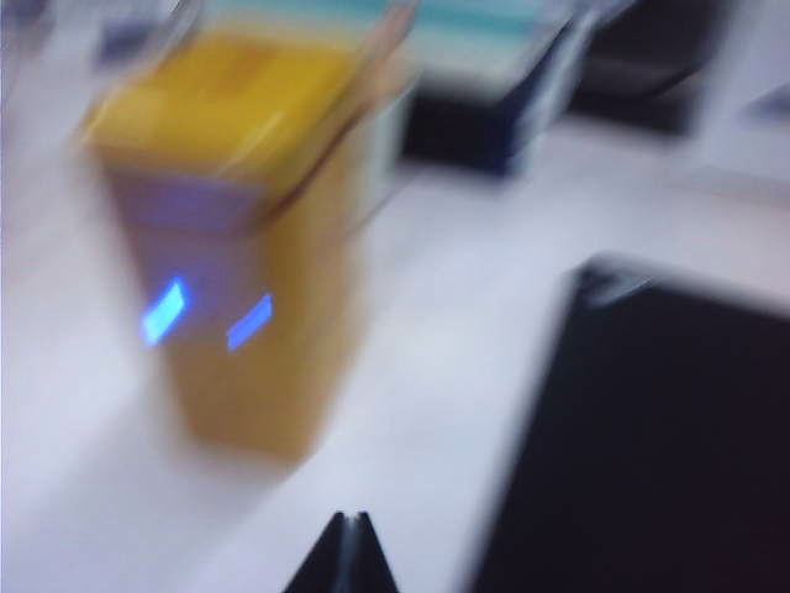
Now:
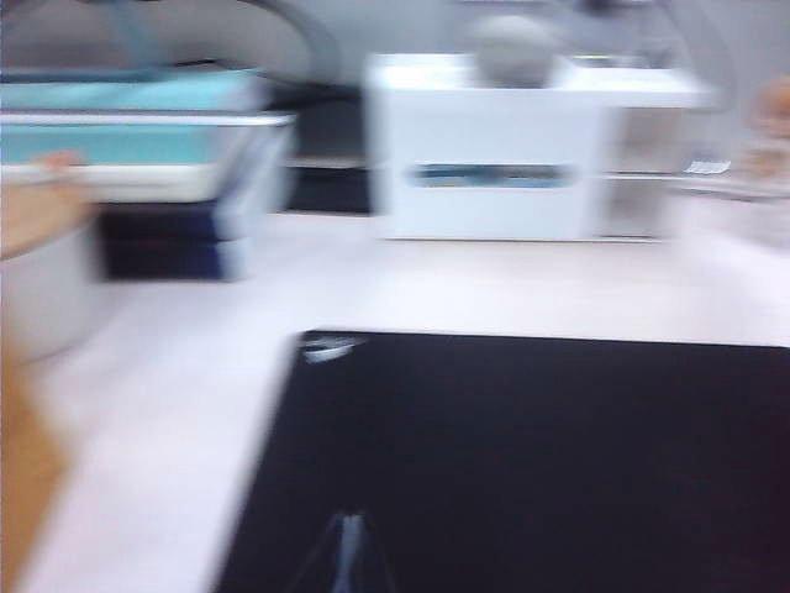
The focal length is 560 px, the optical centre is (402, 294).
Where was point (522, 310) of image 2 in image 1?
out of view
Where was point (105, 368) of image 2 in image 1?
[389, 248]
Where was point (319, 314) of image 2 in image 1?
[604, 243]
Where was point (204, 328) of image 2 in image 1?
[481, 230]
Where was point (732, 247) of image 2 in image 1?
out of view
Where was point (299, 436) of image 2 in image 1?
[591, 372]
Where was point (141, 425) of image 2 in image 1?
[425, 314]
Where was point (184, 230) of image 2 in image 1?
[474, 123]
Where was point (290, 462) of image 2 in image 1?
[583, 397]
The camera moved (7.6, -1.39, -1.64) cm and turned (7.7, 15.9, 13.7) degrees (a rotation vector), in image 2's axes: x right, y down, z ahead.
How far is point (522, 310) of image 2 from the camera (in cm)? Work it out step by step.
In image 1: out of view, so can't triangulate
Depth by eye ≈ 38.5 cm
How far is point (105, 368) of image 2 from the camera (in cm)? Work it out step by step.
In image 1: (389, 248)
Lens distortion: small
Corrected for the turn = (389, 248) rotated by (-7.7, -15.9, -13.7) degrees = (228, 347)
Shift in x = 228 - 105 = 123 px
Pixels from centre = 228 - 402 = -174 px
Depth = (focal length × move right - pixels from centre × move ahead) / shift = (560 × 7.6 - (-174) × (-1.64)) / 123 = (4256 - 285.36) / 123 = 3970.64 / 123 = 32.3 cm
